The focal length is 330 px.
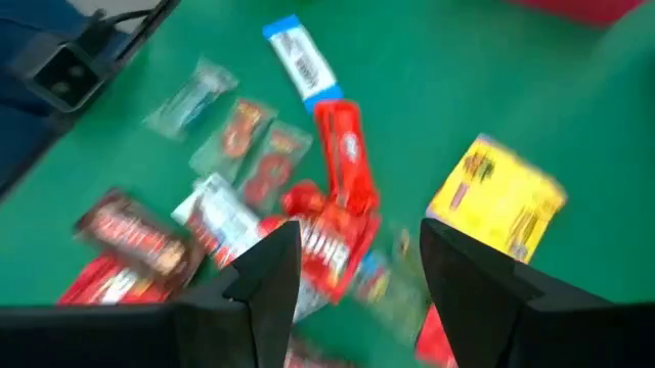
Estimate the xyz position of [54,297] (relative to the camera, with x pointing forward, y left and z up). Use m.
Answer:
(0.241, 0.199, -0.085)

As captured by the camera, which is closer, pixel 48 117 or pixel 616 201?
pixel 616 201

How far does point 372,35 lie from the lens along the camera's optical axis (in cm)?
30.1

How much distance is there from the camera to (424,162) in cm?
26.3

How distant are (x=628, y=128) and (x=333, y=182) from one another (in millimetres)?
246

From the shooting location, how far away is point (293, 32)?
293 millimetres

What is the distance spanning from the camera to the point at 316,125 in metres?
0.274

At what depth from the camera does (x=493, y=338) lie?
0.067 meters

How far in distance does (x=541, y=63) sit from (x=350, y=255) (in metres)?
0.238

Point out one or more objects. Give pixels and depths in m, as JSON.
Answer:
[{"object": "long red packet", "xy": [346, 153], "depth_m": 0.251}, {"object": "blue-white packet", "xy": [302, 61], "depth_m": 0.283}, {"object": "yellow packet", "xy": [495, 196], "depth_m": 0.246}]

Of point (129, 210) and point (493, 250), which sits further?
point (129, 210)

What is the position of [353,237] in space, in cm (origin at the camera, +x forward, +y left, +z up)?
(23.3, -1.9, -3.9)

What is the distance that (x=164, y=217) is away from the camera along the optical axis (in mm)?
255

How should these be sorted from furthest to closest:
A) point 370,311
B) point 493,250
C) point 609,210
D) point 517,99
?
point 517,99 > point 609,210 > point 370,311 > point 493,250

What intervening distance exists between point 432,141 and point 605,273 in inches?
6.07

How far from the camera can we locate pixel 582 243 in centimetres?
24.1

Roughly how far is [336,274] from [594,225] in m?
0.197

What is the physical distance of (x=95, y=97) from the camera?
0.944 ft
